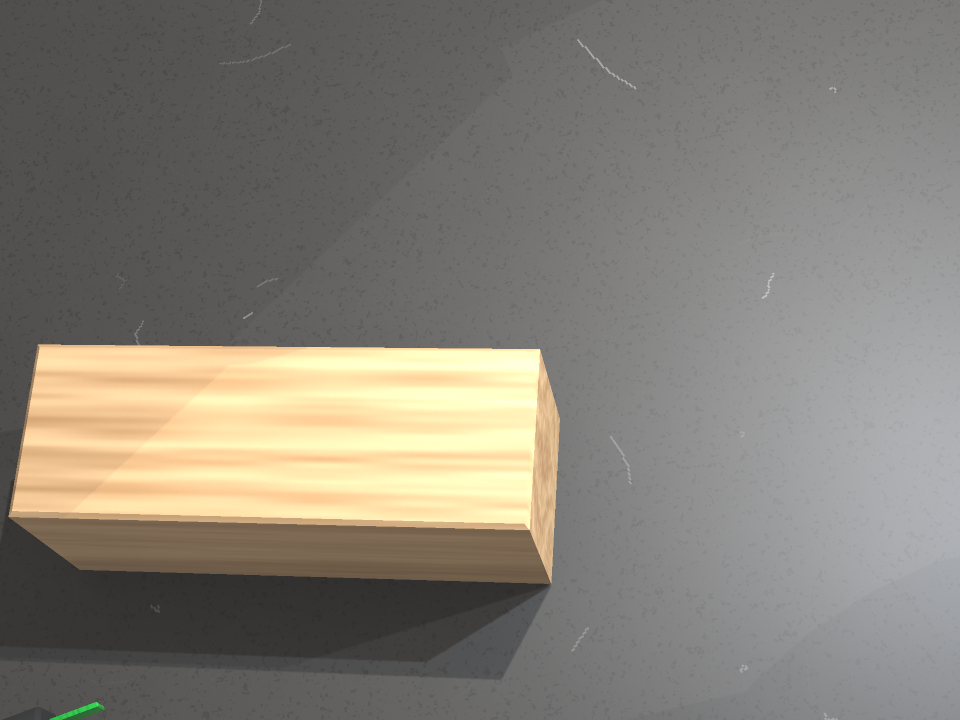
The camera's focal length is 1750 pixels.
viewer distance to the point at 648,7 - 25 inches
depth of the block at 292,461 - 20 inches
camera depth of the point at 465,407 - 20 inches
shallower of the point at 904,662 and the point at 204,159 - The point at 904,662
